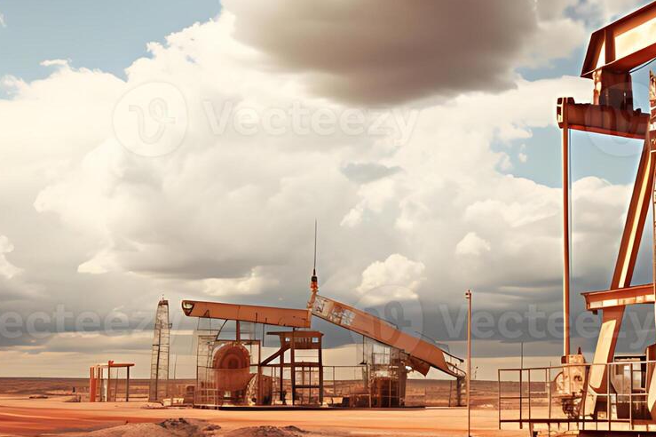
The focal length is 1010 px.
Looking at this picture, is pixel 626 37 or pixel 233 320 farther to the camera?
pixel 233 320

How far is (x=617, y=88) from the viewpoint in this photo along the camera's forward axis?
21.5 metres

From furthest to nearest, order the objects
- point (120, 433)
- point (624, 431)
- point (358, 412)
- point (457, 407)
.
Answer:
point (457, 407) → point (358, 412) → point (120, 433) → point (624, 431)

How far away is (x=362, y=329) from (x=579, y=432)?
1095 inches

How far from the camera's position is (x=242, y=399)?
45.9 meters

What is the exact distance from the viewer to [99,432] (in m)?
26.9

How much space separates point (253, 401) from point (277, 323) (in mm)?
3629

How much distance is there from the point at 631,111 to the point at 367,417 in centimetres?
2207

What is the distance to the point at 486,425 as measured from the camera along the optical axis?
31.7 metres

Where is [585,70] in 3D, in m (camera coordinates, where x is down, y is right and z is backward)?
(-3.35, 5.85, -22.27)

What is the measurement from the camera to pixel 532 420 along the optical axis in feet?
66.3

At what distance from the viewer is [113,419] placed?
3560 cm

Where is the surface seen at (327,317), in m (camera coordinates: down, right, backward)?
(4.48, 0.02, -46.54)

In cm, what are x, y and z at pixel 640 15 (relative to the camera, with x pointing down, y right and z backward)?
(-438, 675, -2096)

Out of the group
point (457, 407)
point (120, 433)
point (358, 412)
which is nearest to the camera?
point (120, 433)

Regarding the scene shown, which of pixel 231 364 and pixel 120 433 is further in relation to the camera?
pixel 231 364

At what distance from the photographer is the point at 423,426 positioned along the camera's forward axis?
108 ft

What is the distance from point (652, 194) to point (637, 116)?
262cm

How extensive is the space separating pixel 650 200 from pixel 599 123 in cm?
214

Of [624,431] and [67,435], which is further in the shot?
[67,435]

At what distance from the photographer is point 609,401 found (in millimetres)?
18839

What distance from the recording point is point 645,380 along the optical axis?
18821 millimetres

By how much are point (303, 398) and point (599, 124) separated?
31985 millimetres
